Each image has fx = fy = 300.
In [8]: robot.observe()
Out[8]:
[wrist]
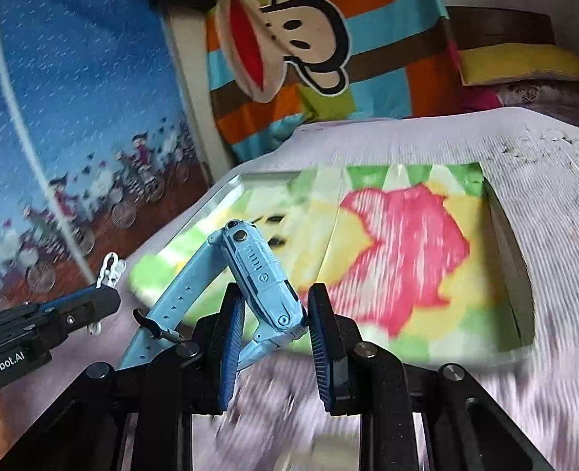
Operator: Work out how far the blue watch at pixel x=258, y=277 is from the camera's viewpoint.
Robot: 4.3 inches
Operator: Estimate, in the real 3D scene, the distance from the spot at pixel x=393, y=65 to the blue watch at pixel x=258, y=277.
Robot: 57.5 inches
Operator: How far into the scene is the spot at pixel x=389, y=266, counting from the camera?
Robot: 10.9 inches
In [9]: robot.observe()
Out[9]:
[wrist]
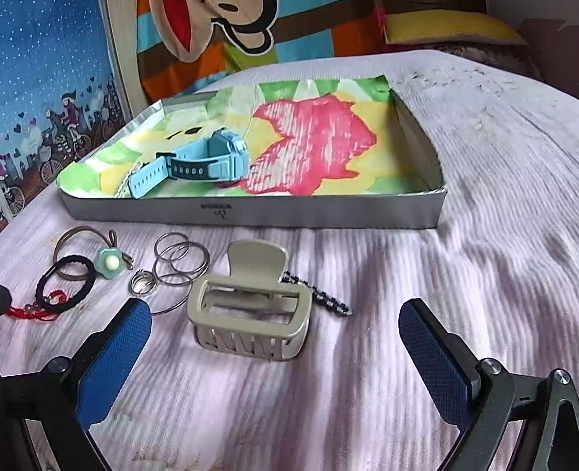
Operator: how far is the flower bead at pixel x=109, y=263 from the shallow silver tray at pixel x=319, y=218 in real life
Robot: 6.2 inches
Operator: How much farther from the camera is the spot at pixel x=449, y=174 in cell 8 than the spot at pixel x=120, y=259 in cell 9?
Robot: 4.9 inches
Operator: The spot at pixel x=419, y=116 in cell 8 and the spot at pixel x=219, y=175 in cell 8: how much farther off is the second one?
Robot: 12.8 inches
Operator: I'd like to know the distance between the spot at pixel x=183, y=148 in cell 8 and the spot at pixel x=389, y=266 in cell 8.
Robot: 45.0 inches
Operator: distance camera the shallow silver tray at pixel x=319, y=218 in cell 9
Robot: 8.3 inches
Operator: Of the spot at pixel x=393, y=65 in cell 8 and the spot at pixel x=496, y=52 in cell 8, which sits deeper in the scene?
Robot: the spot at pixel x=393, y=65 in cell 8
